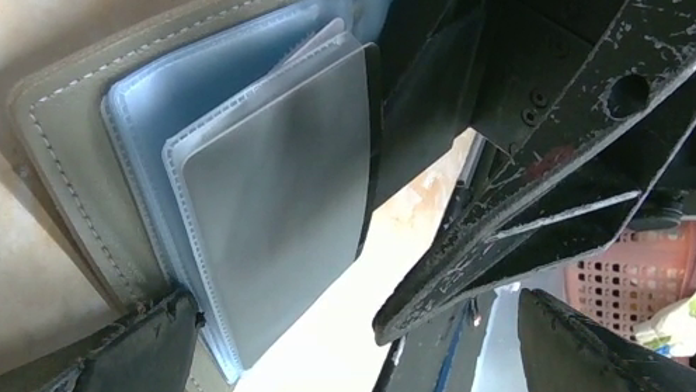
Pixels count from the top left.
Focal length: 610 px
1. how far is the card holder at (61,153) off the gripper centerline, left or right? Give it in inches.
2.1 in left
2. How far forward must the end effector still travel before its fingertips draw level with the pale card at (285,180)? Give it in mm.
about 15 mm
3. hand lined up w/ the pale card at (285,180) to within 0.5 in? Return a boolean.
false
